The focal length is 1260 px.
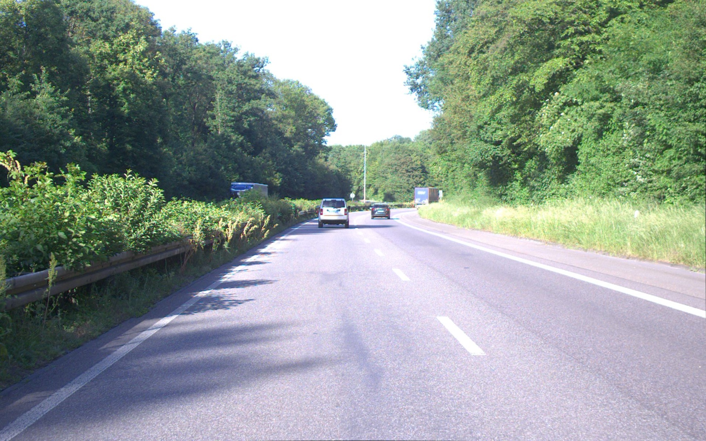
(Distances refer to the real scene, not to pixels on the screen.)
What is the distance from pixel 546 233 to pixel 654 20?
1232 cm

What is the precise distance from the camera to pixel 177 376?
35.8 feet

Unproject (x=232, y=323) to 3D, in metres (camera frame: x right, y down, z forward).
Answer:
(-1.46, 1.33, 15.64)

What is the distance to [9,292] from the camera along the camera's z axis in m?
10.9

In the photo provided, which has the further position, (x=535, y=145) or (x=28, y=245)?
(x=535, y=145)

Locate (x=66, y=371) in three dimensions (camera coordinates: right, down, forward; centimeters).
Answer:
(-252, 138, 1120)

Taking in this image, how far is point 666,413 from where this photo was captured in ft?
30.3

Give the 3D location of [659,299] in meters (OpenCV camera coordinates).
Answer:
(4.84, 1.30, 19.73)

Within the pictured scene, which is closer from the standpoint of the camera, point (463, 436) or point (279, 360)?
point (463, 436)

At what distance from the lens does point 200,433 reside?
27.3 ft

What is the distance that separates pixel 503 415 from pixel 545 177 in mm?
62277

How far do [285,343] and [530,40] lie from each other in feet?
179

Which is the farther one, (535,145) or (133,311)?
(535,145)

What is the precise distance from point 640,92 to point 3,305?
124ft

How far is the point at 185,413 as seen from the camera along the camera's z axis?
29.8 ft

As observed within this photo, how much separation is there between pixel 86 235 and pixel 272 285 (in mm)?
8071

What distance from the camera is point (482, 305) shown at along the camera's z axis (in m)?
18.6

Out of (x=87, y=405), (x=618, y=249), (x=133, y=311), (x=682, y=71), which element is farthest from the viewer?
(x=682, y=71)

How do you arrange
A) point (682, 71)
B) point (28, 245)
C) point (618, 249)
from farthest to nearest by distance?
point (682, 71) → point (618, 249) → point (28, 245)

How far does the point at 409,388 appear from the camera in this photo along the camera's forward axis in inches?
407

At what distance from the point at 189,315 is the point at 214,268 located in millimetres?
10414

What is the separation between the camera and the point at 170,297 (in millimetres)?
19579

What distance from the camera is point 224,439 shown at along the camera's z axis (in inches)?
319
